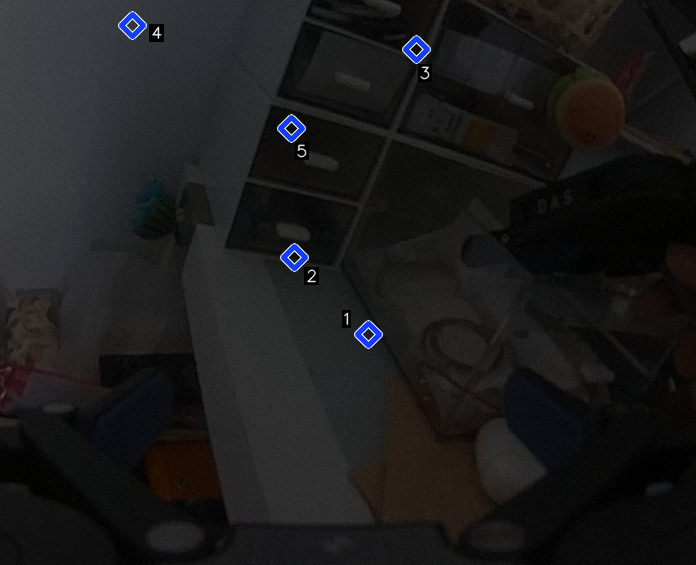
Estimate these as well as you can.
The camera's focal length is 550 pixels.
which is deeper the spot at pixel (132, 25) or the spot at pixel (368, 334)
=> the spot at pixel (132, 25)
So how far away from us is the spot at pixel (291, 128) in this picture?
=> 28.5 cm
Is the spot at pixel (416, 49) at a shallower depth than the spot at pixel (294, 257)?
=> yes
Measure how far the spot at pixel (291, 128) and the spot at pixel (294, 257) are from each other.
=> 8.0 cm
